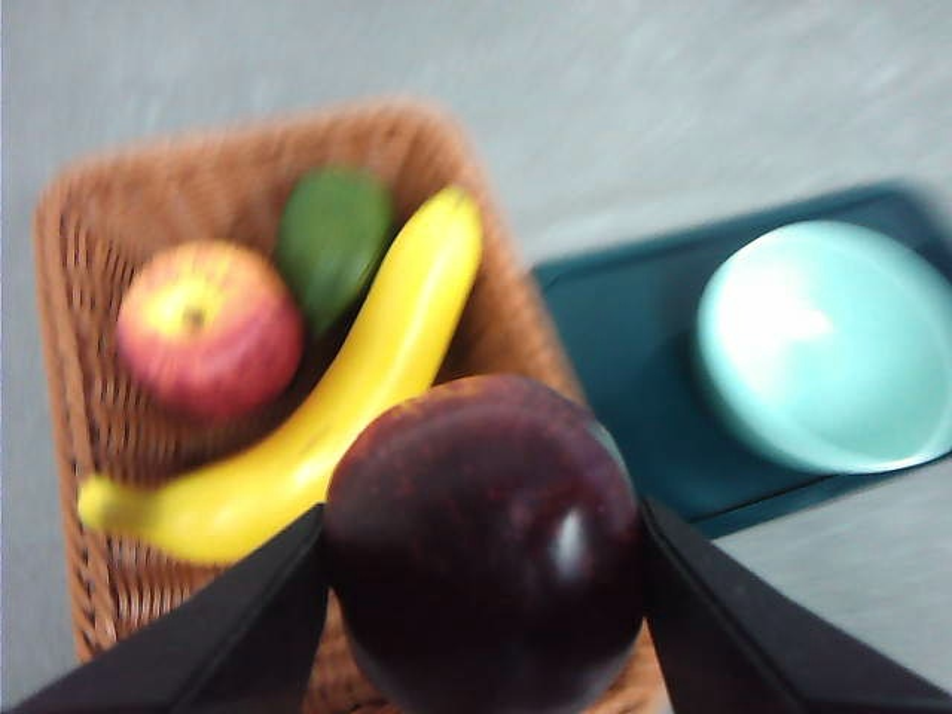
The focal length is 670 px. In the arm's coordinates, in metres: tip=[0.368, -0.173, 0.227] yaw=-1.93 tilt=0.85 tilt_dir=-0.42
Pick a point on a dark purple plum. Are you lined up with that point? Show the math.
Dark purple plum: pixel (484, 543)
Where the gripper would land if lowered vertically: (492, 520)
Error right in the image ≈ -0.003 m
Error up in the image ≈ -0.011 m
Image right, in the arm's axes = (cos(yaw), sin(yaw)) = (cos(-1.93), sin(-1.93)) = (-0.352, -0.936)
Image up, in the arm's axes = (-sin(yaw), cos(yaw)) = (0.936, -0.352)
Move = error right × image right + error up × image up = -0.003 × (-0.352, -0.936) + (-0.011) × (0.936, -0.352) = (-0.009, 0.007) m
New position = tip + move = (0.368, -0.173) + (-0.009, 0.007) = (0.359, -0.166) m
Length of the move = √((-0.009)² + 0.007²) = 0.011 m
Lined up (within 0.02 m)? 0.011 < 0.02, so yes
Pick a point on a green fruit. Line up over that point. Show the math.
Green fruit: pixel (335, 240)
Where the gripper would land if lowered vertically: (492, 520)
Error right in the image ≈ -0.060 m
Error up in the image ≈ 0.154 m
Image right, in the arm's axes = (cos(yaw), sin(yaw)) = (cos(-1.93), sin(-1.93)) = (-0.352, -0.936)
Image up, in the arm's axes = (-sin(yaw), cos(yaw)) = (0.936, -0.352)
Move = error right × image right + error up × image up = -0.060 × (-0.352, -0.936) + 0.154 × (0.936, -0.352) = (0.165, 0.002) m
New position = tip + move = (0.368, -0.173) + (0.165, 0.002) = (0.533, -0.171) m
Length of the move = √(0.165² + 0.002²) = 0.165 m
Lined up before moving (within 0.02 m)? 0.165 ≥ 0.02, so no
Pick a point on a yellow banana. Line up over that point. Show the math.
Yellow banana: pixel (320, 418)
Where the gripper would land if lowered vertically: (492, 520)
Error right in the image ≈ -0.061 m
Error up in the image ≈ 0.077 m
Image right, in the arm's axes = (cos(yaw), sin(yaw)) = (cos(-1.93), sin(-1.93)) = (-0.352, -0.936)
Image up, in the arm's axes = (-sin(yaw), cos(yaw)) = (0.936, -0.352)
Move = error right × image right + error up × image up = -0.061 × (-0.352, -0.936) + 0.077 × (0.936, -0.352) = (0.094, 0.030) m
New position = tip + move = (0.368, -0.173) + (0.094, 0.030) = (0.462, -0.143) m
Length of the move = √(0.094² + 0.030²) = 0.099 m
Lined up before moving (within 0.02 m)? 0.099 ≥ 0.02, so no
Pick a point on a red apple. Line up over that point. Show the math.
Red apple: pixel (210, 329)
Where the gripper would land if lowered vertically: (492, 520)
Error right in the image ≈ -0.102 m
Error up in the image ≈ 0.103 m
Image right, in the arm's axes = (cos(yaw), sin(yaw)) = (cos(-1.93), sin(-1.93)) = (-0.352, -0.936)
Image up, in the arm's axes = (-sin(yaw), cos(yaw)) = (0.936, -0.352)
Move = error right × image right + error up × image up = -0.102 × (-0.352, -0.936) + 0.103 × (0.936, -0.352) = (0.132, 0.059) m
New position = tip + move = (0.368, -0.173) + (0.132, 0.059) = (0.500, -0.114) m
Length of the move = √(0.132² + 0.059²) = 0.145 m
Lined up before moving (within 0.02 m)? 0.145 ≥ 0.02, so no
